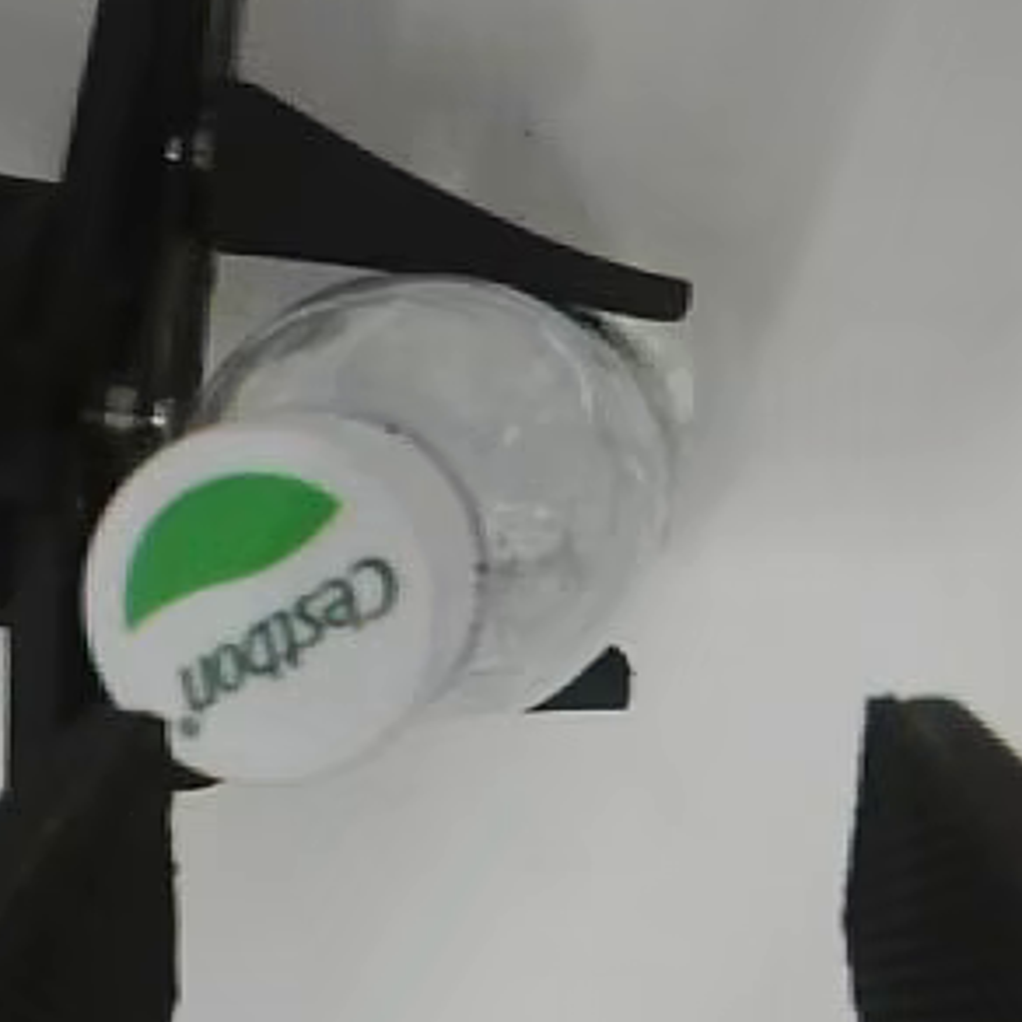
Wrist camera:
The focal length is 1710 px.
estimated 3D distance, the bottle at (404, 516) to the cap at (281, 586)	11 mm.
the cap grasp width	31 mm.
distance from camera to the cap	134 mm.
